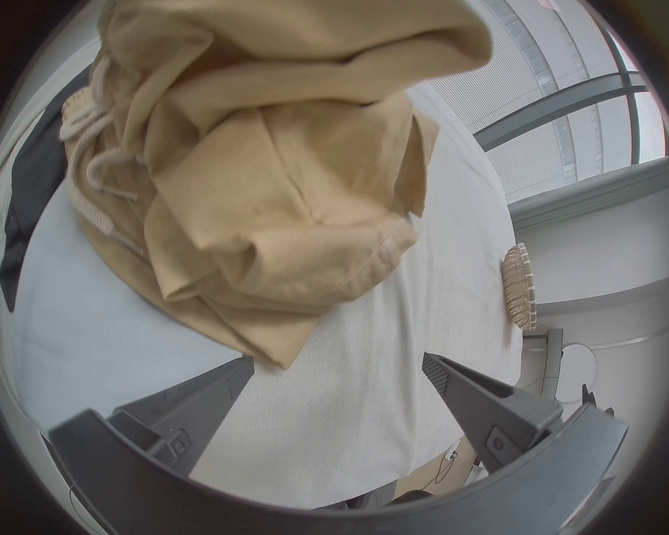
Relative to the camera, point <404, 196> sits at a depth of 178 mm.
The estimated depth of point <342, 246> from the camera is 87 mm.
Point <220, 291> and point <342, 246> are 66 mm apart.
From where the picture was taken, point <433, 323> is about 210 mm away.
